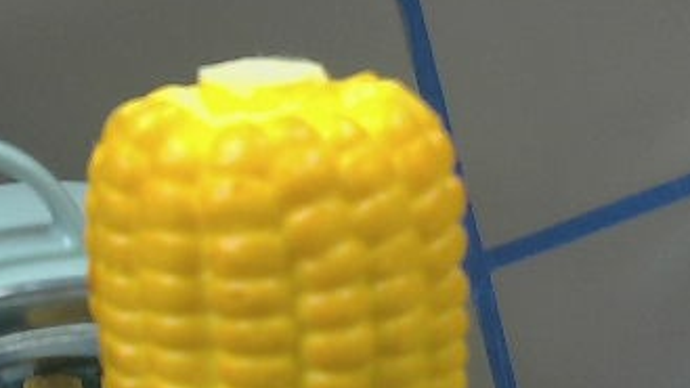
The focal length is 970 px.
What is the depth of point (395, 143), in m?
0.109
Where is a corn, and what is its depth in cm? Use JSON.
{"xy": [277, 286], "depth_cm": 10.5}
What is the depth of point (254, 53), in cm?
36.7
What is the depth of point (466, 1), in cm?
38.7
